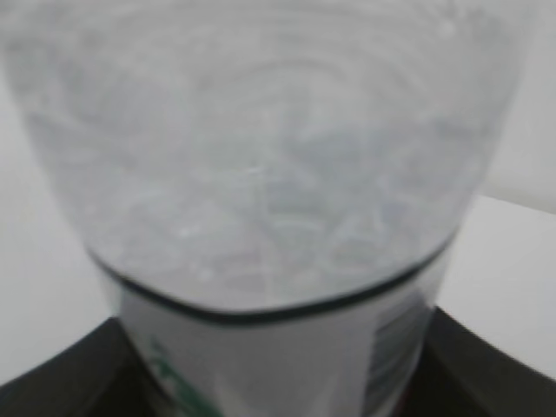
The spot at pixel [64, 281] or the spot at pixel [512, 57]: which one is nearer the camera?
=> The spot at pixel [64, 281] is the nearer one.
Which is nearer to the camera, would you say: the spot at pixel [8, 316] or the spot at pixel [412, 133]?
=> That would be the spot at pixel [8, 316].
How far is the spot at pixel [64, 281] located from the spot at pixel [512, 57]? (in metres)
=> Approximately 0.323 meters.
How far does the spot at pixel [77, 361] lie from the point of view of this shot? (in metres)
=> It's roughly 0.073 meters from the lens.
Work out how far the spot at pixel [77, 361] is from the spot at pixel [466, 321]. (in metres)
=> Close to 0.228 meters.
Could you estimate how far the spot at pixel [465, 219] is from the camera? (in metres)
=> It's about 0.321 meters away.
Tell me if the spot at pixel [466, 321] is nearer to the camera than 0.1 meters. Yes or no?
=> No.
